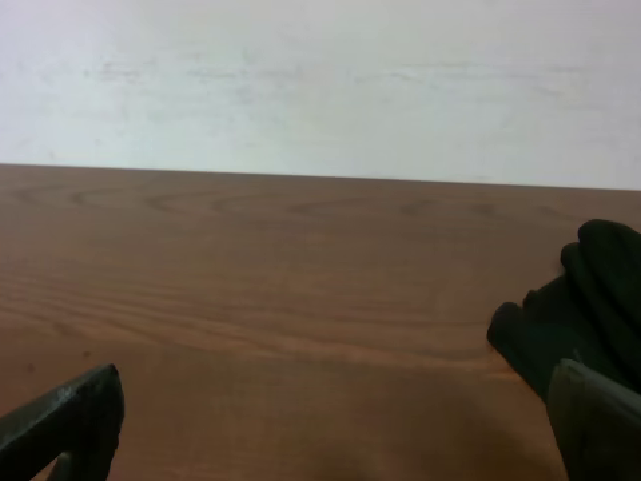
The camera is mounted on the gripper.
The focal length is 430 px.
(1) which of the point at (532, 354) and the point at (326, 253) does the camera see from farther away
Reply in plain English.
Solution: The point at (326, 253), I'd say.
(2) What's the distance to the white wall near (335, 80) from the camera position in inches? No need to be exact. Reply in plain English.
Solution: It's about 21in away.
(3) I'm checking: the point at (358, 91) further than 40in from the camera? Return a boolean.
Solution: false
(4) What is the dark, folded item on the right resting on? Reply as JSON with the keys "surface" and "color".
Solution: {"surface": "wood-grained tabletop", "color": "brown"}
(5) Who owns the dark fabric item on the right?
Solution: Can't tell from the photo
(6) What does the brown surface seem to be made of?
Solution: Wood, or something wood-look
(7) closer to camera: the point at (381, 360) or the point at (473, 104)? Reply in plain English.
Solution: That's the point at (381, 360).
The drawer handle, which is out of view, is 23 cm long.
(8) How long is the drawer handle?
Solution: The drawer handle is 23 cm long.
